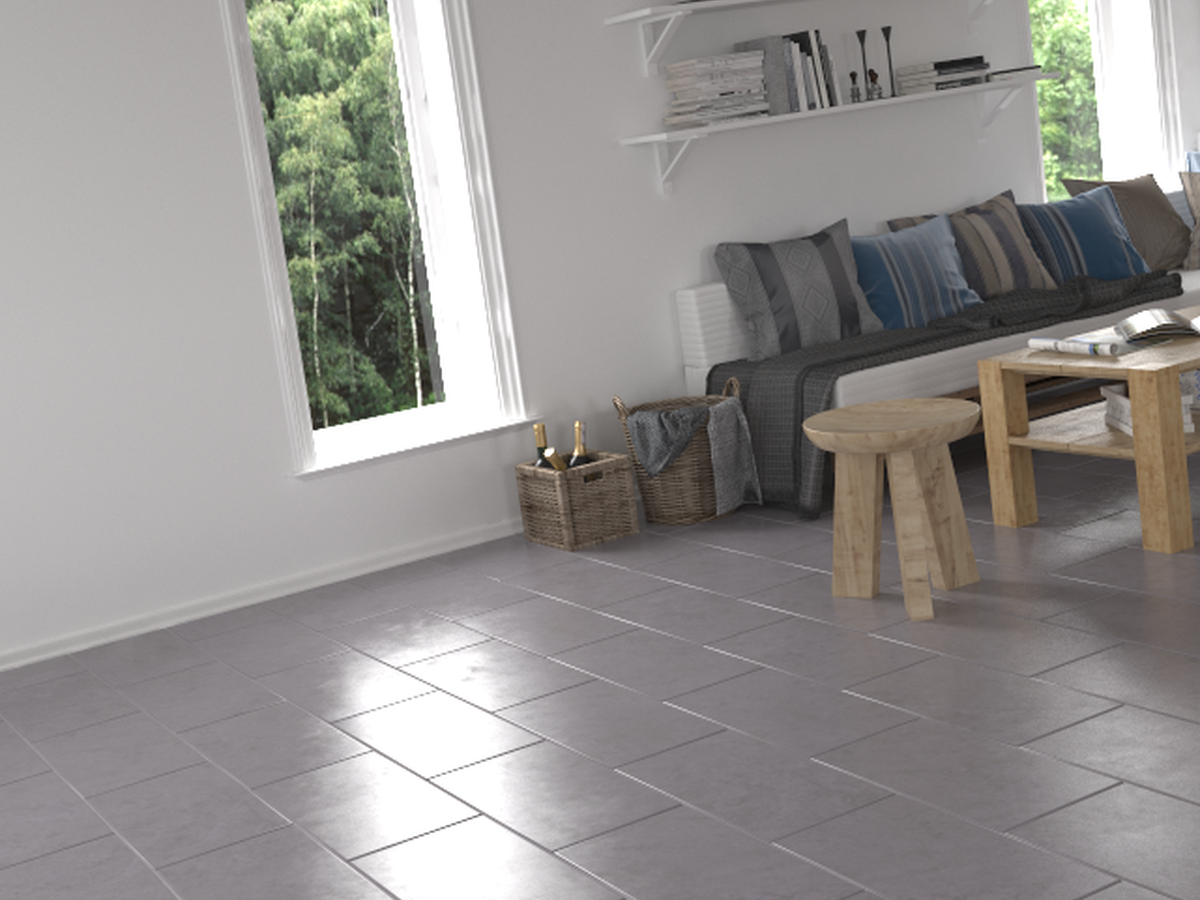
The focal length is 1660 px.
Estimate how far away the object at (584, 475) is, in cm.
548.6
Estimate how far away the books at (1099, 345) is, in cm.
466.9
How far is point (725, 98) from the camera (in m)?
5.771
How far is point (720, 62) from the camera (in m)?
5.752
